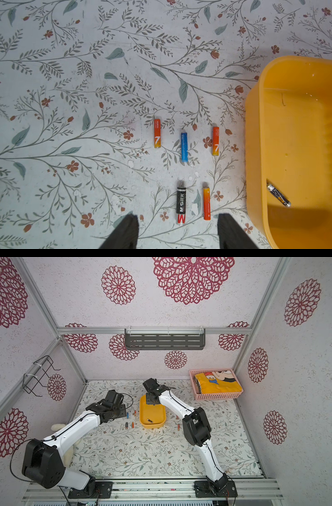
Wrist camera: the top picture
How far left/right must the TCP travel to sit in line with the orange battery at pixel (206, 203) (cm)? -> right by 3.5 cm
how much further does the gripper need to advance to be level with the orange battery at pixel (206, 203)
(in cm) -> 9.6 cm
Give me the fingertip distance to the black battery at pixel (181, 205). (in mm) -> 130 mm
